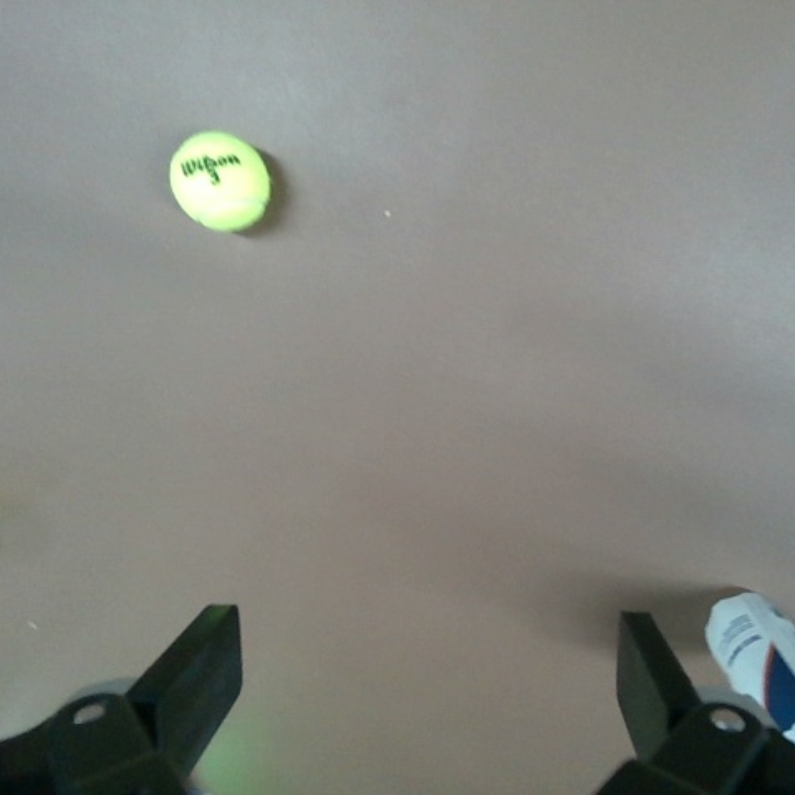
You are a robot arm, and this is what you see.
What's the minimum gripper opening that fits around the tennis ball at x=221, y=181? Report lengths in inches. The true width of the tennis ball at x=221, y=181 is 2.7 inches.
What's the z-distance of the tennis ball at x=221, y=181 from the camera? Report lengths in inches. Along the camera's viewing axis, the tennis ball at x=221, y=181 is 17.7 inches out.
